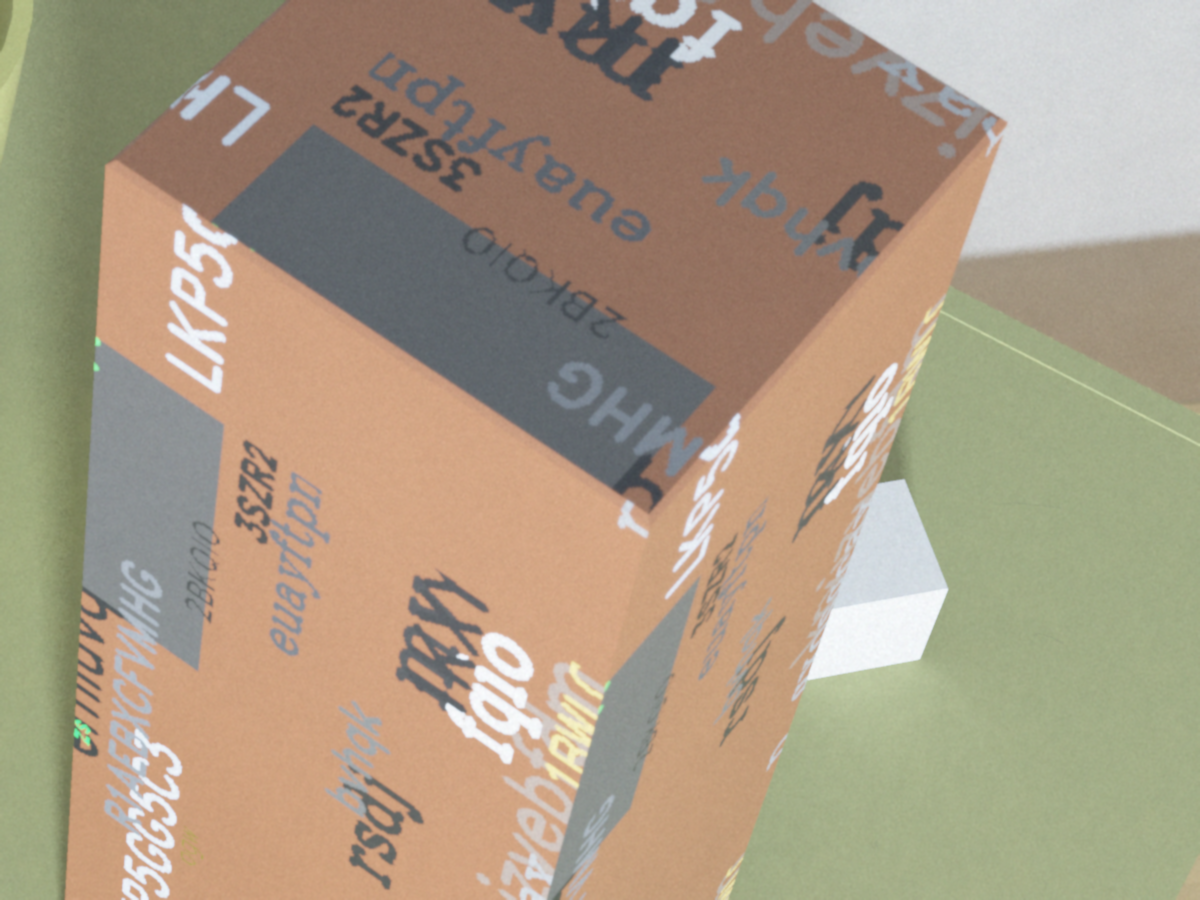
Question: Which of the spot at pixel 399,633 and the spot at pixel 268,0 is the camera farther from?
(1) the spot at pixel 399,633
(2) the spot at pixel 268,0
Answer: 2

Question: The spot at pixel 1105,420 vs the spot at pixel 462,806: is the first one farther from the camera?
(1) Yes
(2) No
Answer: 1

Question: Taking depth into account, what's the distance between the spot at pixel 610,672 and the spot at pixel 462,806?
(1) 4.9cm
(2) 1.4cm
(3) 0.8cm
(4) 2.7cm
Answer: 1

